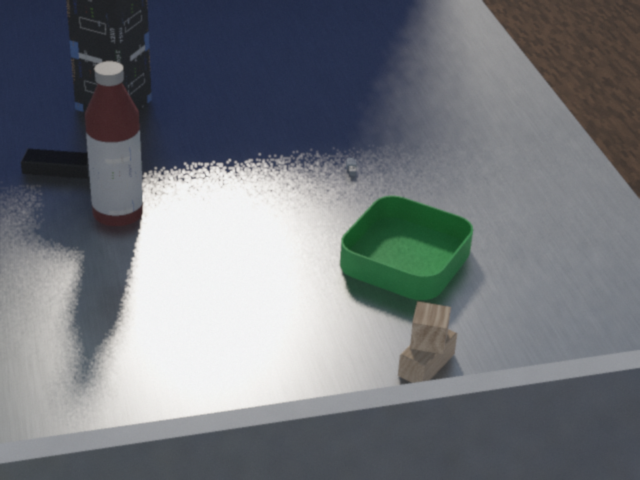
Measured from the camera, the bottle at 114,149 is 4.6 ft away.
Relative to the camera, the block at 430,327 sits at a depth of 4.0 ft.
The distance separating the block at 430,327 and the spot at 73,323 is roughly 1.2 ft.
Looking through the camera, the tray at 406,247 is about 4.7 ft away.
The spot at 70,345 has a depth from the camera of 4.2 ft.
